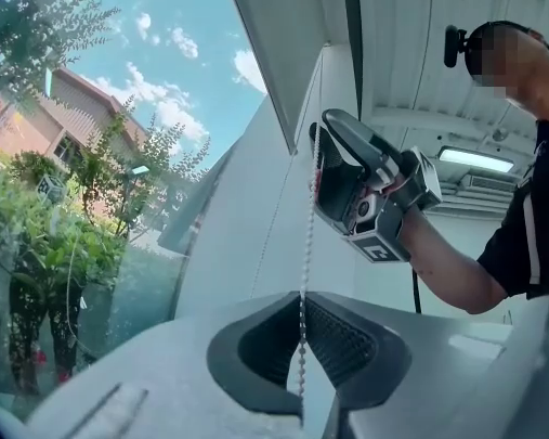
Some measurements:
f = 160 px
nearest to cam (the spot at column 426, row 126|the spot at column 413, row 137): The spot at column 426, row 126
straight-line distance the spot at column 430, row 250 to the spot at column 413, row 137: 2118 mm
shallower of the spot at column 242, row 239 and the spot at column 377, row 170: The spot at column 377, row 170
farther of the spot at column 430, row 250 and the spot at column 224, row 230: The spot at column 224, row 230
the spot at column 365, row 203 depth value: 169 mm
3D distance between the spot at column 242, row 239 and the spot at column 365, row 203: 253 mm
